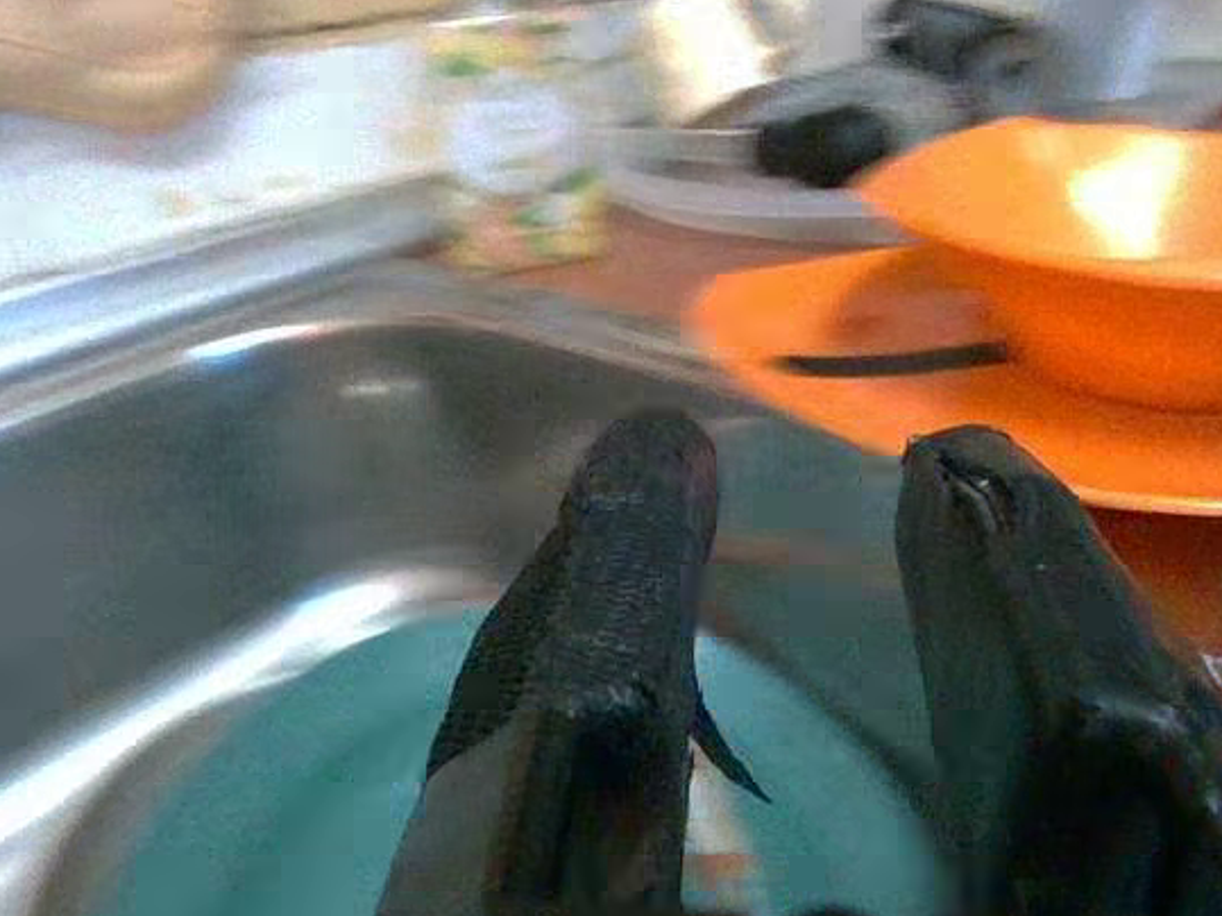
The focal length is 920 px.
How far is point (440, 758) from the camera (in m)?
0.060
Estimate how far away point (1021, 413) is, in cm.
27.1
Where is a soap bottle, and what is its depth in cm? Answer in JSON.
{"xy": [518, 155], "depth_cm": 43.4}
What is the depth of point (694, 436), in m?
0.096
